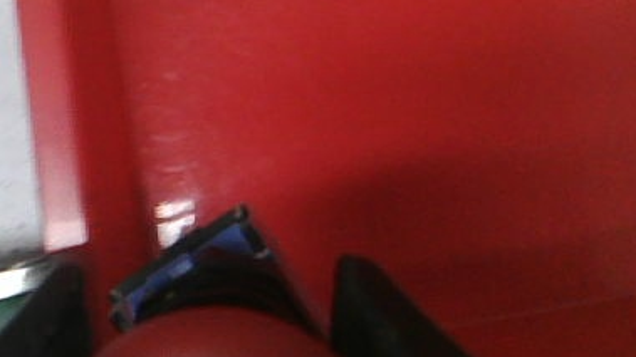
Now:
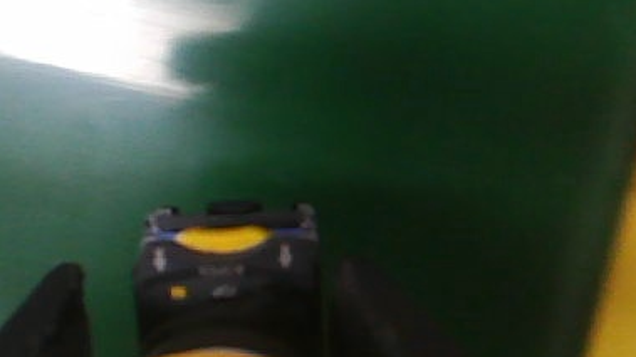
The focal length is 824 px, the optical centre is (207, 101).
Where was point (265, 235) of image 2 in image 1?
moved
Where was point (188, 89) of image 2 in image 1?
out of view
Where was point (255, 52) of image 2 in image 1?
out of view
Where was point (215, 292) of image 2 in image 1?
moved
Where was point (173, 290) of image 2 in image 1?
moved
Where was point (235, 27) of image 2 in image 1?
out of view
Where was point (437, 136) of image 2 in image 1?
out of view
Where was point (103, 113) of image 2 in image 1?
out of view
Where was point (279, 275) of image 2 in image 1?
moved
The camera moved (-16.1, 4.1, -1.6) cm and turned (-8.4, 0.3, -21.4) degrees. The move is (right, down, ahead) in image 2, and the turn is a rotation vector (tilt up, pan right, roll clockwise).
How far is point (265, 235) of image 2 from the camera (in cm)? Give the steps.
Match in image 1: it moved, so can't triangulate
Depth ≈ 12.2 cm
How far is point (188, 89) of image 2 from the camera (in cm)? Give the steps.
Match in image 1: out of view, so can't triangulate
Depth ≈ 20.9 cm
